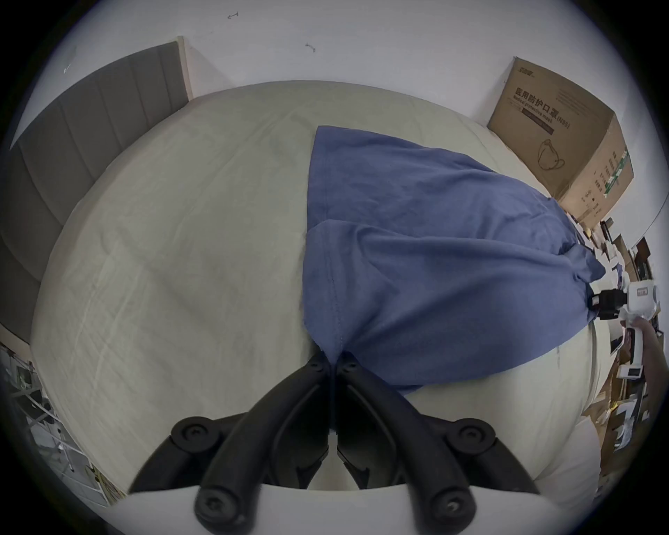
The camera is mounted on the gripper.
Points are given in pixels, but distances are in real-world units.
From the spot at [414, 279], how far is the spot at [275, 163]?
Approximately 206 mm

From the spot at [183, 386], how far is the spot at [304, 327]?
Approximately 101 mm

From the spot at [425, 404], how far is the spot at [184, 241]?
Approximately 262 mm

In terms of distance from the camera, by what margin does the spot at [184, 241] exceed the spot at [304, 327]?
Approximately 23 mm

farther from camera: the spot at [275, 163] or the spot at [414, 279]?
The spot at [275, 163]

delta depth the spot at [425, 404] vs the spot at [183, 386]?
Approximately 35 mm

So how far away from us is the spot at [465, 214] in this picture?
Approximately 206 mm

